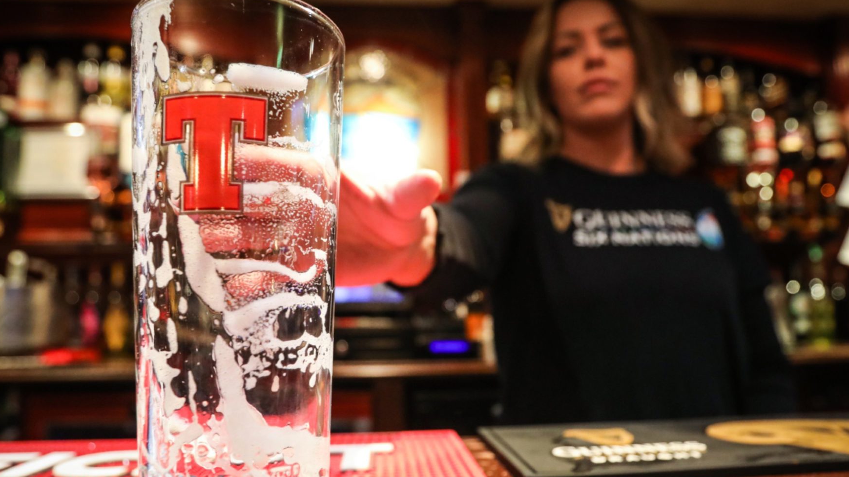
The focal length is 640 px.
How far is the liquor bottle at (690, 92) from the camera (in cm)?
268.2
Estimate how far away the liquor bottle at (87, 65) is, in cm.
253.9
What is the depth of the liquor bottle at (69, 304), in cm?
256.6
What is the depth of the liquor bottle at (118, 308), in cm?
245.1
